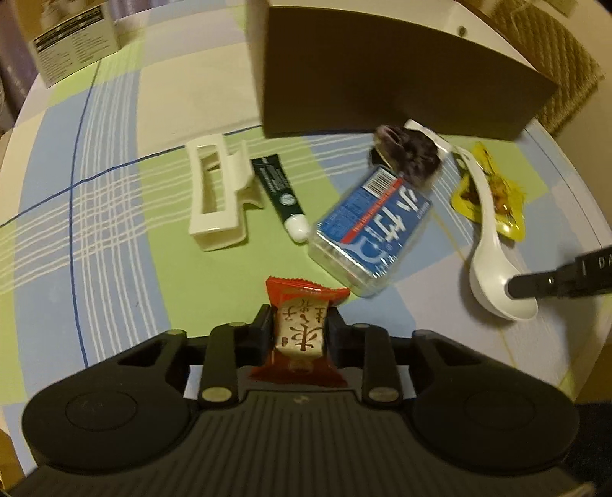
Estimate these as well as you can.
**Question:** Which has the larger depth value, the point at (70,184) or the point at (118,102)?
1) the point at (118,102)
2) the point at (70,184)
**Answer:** 1) the point at (118,102)

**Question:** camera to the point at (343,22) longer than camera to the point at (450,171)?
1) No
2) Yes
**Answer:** 1) No

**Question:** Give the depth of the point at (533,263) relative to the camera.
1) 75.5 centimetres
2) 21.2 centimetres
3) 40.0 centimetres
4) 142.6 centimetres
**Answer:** 2) 21.2 centimetres

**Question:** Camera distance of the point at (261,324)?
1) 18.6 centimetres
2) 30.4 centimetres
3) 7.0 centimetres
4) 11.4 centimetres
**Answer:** 4) 11.4 centimetres

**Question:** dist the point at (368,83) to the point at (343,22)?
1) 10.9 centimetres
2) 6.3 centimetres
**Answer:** 2) 6.3 centimetres

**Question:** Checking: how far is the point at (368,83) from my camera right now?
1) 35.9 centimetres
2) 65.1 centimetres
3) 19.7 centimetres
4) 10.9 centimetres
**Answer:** 3) 19.7 centimetres

